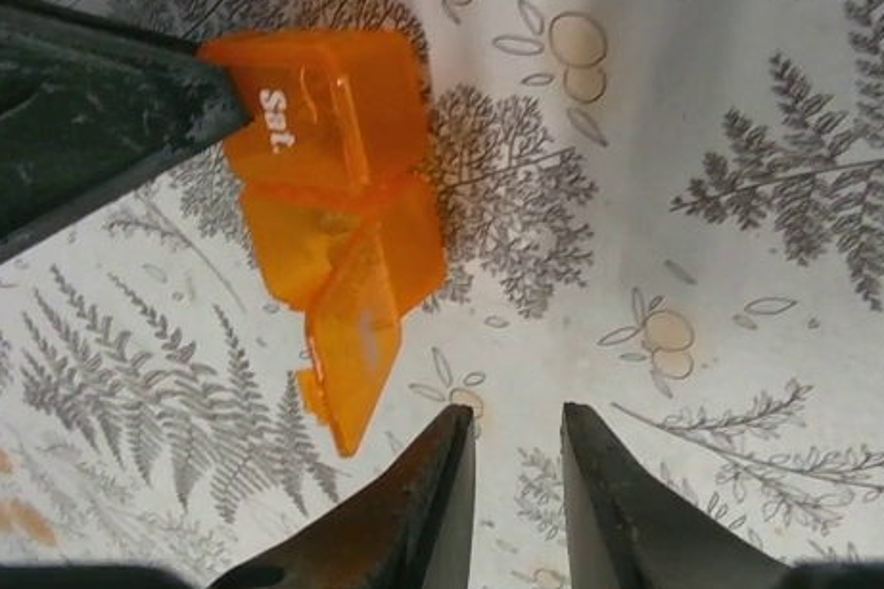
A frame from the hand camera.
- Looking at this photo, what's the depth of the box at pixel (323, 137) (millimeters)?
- Approx. 154 mm.
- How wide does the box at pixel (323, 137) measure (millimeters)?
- Approx. 40 mm.
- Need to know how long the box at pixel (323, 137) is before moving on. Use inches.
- Approx. 2.7 in.
